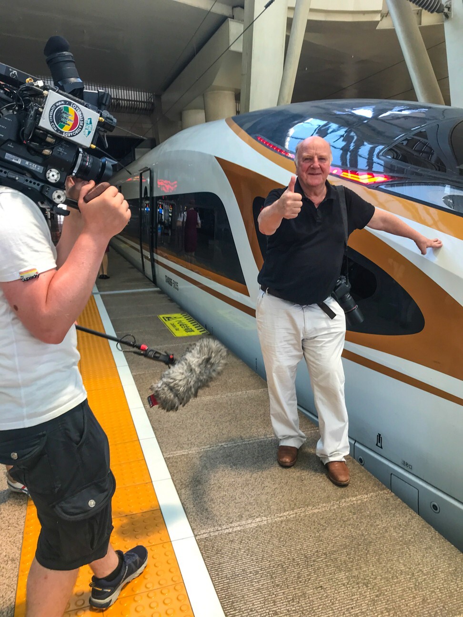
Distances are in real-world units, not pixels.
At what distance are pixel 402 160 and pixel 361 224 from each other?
0.58 metres

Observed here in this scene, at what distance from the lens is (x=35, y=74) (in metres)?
14.1

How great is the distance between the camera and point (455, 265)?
193 cm

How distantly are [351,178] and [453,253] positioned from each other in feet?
2.56

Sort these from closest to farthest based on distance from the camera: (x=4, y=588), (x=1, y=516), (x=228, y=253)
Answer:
(x=4, y=588) < (x=1, y=516) < (x=228, y=253)

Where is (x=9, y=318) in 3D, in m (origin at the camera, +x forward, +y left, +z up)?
(1.04, 0.52, -0.02)

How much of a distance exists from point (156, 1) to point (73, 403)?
403 inches

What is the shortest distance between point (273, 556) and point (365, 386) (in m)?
1.02

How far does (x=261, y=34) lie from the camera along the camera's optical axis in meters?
8.34

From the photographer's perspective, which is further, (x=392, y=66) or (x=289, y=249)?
(x=392, y=66)

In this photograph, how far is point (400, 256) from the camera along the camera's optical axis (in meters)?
2.16

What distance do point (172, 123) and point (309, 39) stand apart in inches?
298

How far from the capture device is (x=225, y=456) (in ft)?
8.30

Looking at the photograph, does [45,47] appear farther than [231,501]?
No

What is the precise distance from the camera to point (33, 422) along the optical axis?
1097 mm

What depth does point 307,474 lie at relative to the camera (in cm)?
235

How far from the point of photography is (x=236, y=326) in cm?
394

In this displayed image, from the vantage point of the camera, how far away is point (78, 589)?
5.49ft

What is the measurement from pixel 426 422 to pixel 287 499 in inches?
30.0

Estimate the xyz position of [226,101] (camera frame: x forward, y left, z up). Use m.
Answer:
(11.69, 0.14, 5.46)

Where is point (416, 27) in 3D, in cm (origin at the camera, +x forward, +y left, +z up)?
(680, -284, 431)

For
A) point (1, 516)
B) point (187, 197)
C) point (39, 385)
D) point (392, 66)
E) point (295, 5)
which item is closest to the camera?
point (39, 385)

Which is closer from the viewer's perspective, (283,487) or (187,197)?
(283,487)
